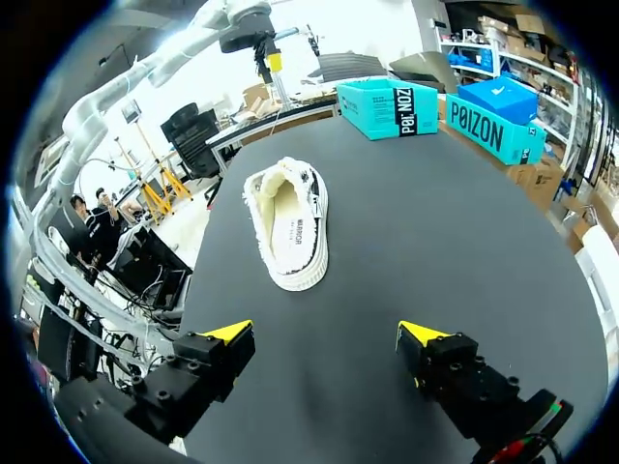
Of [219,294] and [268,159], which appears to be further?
[268,159]

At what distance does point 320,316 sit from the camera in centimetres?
22.0

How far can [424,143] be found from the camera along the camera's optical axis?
0.44m

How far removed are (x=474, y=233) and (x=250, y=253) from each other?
0.35 m

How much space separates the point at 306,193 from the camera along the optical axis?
24.2cm

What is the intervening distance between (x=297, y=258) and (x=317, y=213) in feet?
0.21

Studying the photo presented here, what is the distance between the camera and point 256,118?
123.5 cm

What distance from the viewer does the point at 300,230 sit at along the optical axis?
269mm

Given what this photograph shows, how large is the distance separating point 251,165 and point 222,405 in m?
0.58

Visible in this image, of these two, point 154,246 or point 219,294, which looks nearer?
point 219,294

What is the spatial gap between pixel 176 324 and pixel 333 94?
6.016 ft

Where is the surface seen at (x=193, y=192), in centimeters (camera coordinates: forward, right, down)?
(275.3, -208.7, -87.0)

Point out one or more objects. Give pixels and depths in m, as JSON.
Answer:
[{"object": "pale insole", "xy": [289, 224], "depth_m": 0.278}]

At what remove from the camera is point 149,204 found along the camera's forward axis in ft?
7.80

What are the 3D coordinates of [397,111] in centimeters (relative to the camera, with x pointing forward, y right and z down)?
(41.7, 19.4, -34.9)

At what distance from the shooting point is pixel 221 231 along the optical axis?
36.8cm

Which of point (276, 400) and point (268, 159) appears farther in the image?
point (268, 159)

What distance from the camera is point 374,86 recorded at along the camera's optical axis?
61.0 cm
